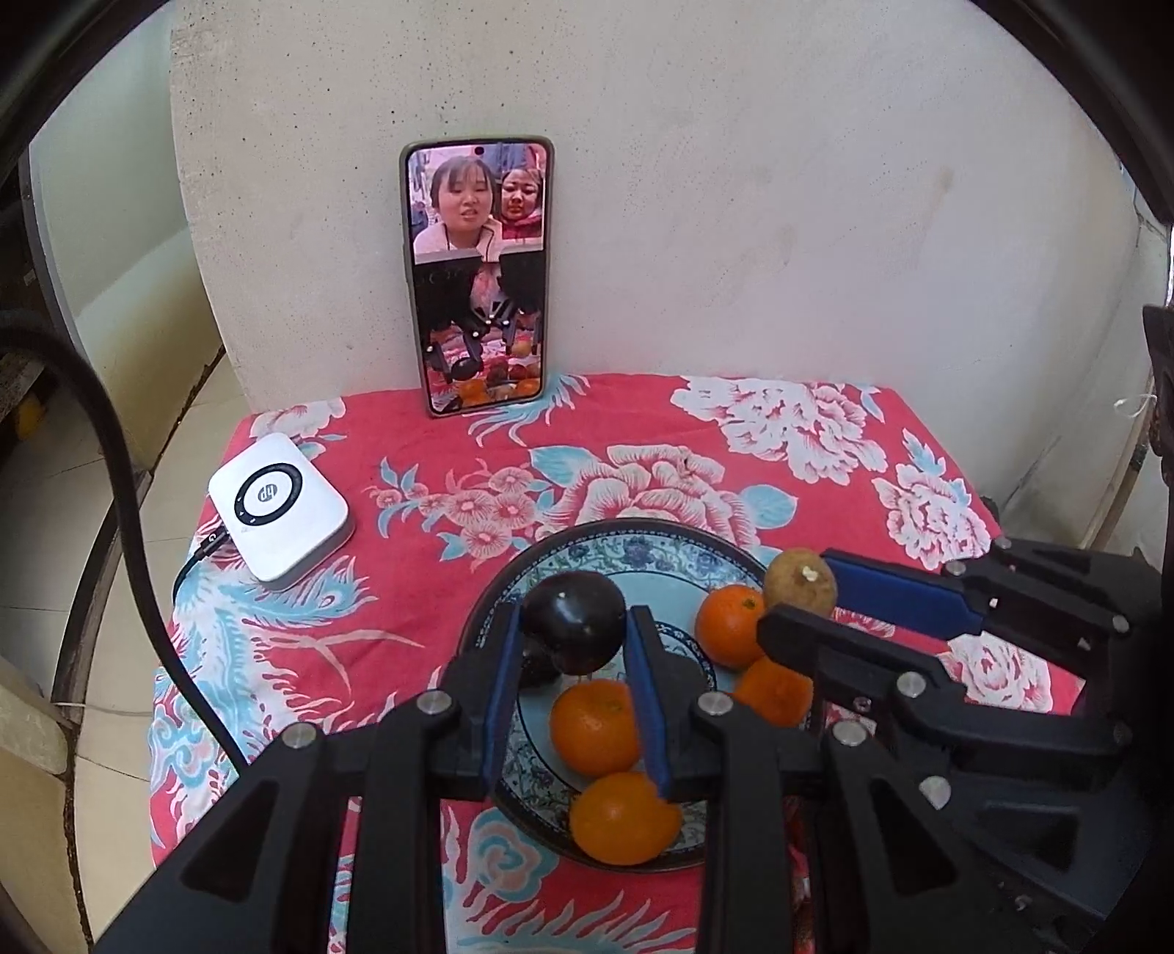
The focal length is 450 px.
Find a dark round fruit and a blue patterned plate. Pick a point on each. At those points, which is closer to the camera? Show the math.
Dark round fruit: pixel (577, 614), depth: about 11.0 cm
Blue patterned plate: pixel (662, 564), depth: about 20.1 cm
Comparison: 11.0 < 20.1
Closer to the camera: dark round fruit
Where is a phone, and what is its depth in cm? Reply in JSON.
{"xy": [475, 197], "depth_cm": 18.0}
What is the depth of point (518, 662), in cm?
10.7
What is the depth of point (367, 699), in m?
0.15
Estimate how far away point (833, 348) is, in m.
0.31
